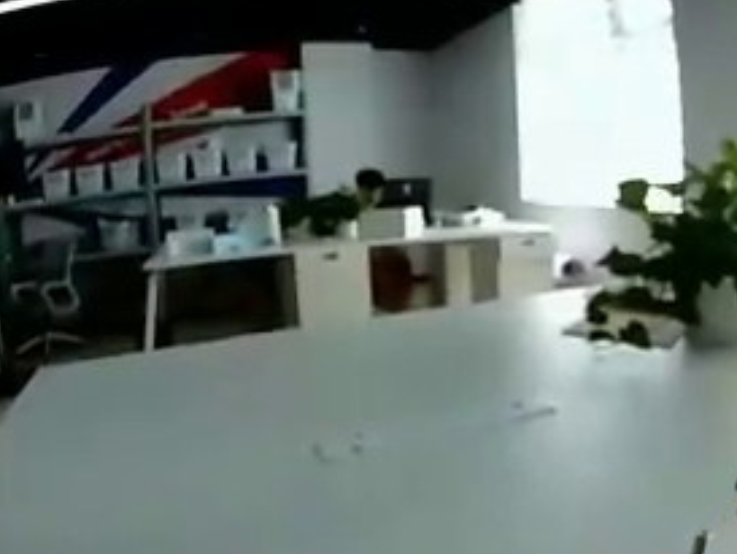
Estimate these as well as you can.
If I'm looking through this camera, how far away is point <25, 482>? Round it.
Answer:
Around 52 centimetres.
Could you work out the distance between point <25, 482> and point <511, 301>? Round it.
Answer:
Around 105 centimetres.
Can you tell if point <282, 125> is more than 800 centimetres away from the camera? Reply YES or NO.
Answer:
NO.
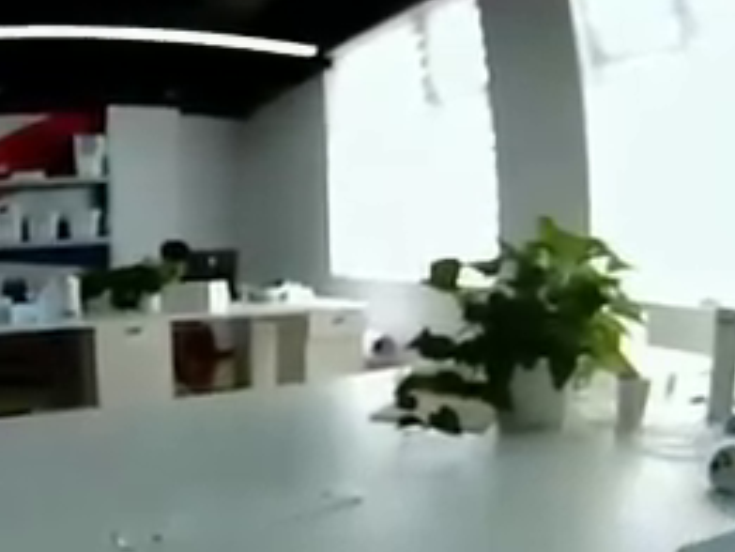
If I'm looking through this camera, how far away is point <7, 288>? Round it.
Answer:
Around 429 centimetres.
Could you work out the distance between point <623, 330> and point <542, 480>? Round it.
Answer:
Around 42 centimetres.
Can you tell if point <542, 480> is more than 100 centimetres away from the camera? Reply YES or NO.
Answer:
NO.
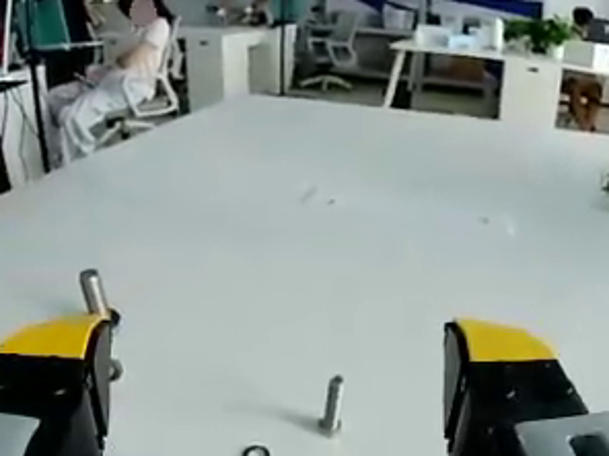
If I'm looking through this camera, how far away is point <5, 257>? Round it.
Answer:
Around 44 centimetres.
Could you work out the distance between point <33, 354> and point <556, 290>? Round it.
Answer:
Around 47 centimetres.
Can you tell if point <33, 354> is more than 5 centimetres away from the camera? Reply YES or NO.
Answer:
YES.
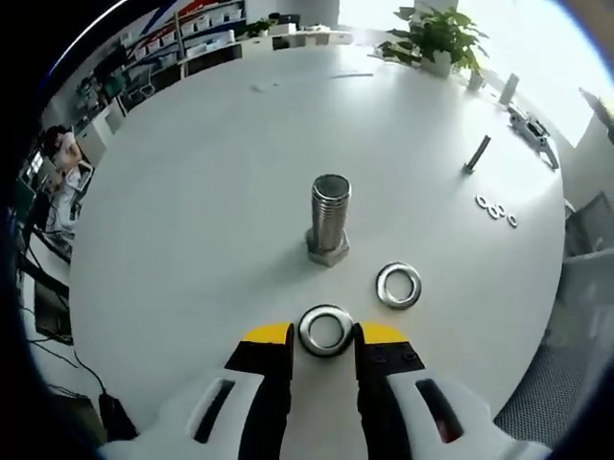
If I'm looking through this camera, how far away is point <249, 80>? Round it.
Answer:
Around 36 centimetres.
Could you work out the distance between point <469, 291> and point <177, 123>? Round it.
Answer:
Around 49 centimetres.
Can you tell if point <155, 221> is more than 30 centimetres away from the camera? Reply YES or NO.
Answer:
NO.
